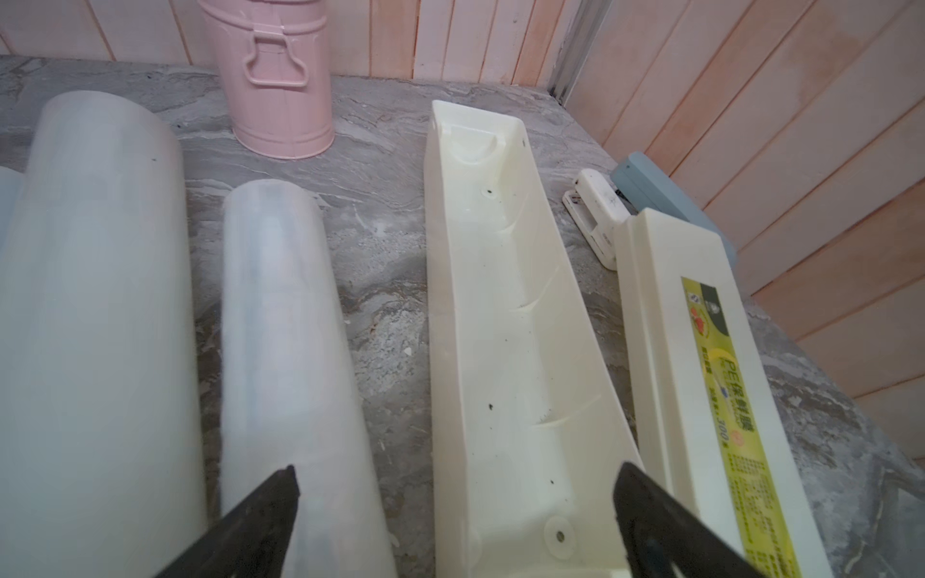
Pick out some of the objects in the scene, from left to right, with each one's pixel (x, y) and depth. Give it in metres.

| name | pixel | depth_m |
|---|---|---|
| pink metal bucket | [271, 56] | 0.237 |
| white plastic tray | [532, 437] | 0.202 |
| white stapler | [595, 208] | 0.315 |

